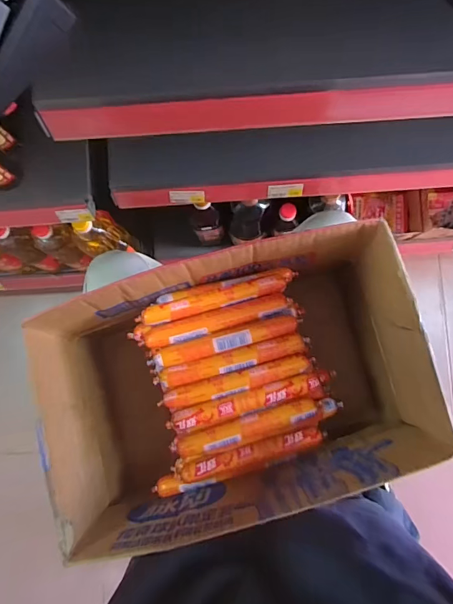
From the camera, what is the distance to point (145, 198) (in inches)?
27.41

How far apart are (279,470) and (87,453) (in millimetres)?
210

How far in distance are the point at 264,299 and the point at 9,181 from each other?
50.2 cm

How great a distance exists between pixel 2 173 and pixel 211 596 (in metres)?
0.63

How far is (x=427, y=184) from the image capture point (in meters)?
0.68

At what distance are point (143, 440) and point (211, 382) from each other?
0.21m

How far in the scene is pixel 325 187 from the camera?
2.469ft

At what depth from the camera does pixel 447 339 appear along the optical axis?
1.09m

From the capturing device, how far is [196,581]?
0.32 m

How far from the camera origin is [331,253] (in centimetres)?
43.6

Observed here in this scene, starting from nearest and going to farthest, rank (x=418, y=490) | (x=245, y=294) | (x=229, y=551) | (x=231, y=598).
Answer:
(x=231, y=598) → (x=229, y=551) → (x=245, y=294) → (x=418, y=490)

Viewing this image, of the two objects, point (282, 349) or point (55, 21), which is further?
point (282, 349)

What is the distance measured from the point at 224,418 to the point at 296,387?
3.17 inches

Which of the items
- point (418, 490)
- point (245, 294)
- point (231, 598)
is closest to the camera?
point (231, 598)

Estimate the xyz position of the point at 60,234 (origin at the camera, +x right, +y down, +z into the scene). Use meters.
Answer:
(-0.341, -0.139, 0.831)

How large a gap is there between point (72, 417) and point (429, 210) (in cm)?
86.1

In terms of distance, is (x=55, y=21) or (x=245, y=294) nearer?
(x=55, y=21)

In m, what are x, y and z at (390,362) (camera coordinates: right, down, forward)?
(0.186, 0.068, 0.457)

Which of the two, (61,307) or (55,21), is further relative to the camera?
(61,307)

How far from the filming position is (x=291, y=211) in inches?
32.16

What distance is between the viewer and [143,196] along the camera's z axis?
27.26 inches

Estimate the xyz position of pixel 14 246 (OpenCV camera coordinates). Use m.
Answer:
(-0.445, -0.117, 0.851)

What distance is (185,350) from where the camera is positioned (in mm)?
412
